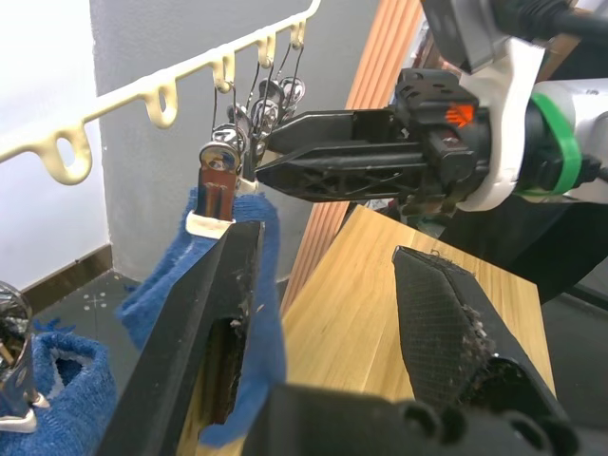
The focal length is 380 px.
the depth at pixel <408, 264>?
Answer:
Close to 9.8 cm.
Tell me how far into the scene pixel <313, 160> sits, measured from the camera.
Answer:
That's 14.3 cm.
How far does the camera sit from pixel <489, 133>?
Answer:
Close to 15.5 cm.
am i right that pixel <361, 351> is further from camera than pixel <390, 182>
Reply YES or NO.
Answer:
YES
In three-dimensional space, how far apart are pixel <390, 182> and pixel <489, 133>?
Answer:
Close to 4.8 cm.
